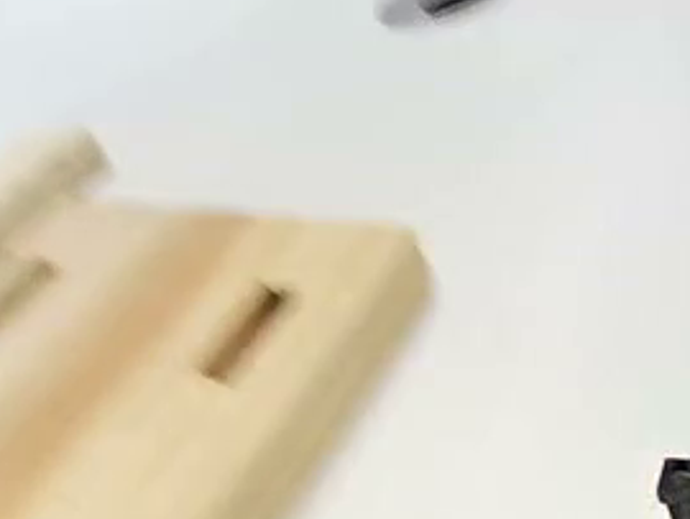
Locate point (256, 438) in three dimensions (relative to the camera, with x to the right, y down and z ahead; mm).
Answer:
(-19, 39, 164)

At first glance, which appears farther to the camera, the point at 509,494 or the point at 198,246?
the point at 198,246

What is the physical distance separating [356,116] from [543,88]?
0.068 metres

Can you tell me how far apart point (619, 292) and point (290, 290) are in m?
0.085

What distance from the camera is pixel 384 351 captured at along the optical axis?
0.659 feet

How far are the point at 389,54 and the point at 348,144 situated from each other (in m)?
0.065

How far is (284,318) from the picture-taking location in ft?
0.634

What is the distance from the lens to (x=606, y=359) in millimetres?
190

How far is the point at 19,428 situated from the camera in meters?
0.183

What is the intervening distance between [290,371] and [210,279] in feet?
0.155

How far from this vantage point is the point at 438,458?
6.98 inches

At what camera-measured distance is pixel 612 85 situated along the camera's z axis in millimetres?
284

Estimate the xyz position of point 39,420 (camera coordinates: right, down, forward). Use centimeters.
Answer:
(-7.5, 3.9, 18.4)

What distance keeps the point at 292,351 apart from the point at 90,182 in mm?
175

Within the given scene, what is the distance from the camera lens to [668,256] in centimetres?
21.3

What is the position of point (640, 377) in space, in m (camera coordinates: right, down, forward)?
(0.069, 0.028, 0.184)

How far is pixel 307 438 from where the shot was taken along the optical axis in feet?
0.573

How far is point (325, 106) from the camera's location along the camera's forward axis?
32.3 centimetres

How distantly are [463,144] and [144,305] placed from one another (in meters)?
0.126
